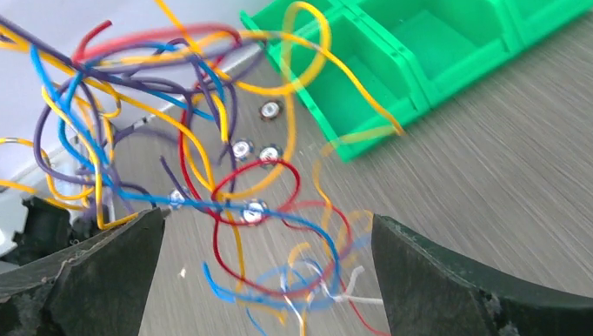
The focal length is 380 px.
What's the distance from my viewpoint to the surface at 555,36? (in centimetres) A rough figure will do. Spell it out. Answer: forty-eight centimetres
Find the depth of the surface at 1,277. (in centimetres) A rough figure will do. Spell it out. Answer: eight centimetres
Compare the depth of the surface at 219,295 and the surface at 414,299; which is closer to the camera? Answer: the surface at 414,299
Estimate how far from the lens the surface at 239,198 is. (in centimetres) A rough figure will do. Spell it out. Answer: fifty-two centimetres
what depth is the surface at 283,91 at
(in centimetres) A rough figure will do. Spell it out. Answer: sixty centimetres
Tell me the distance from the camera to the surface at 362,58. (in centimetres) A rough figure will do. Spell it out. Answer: fifty-five centimetres
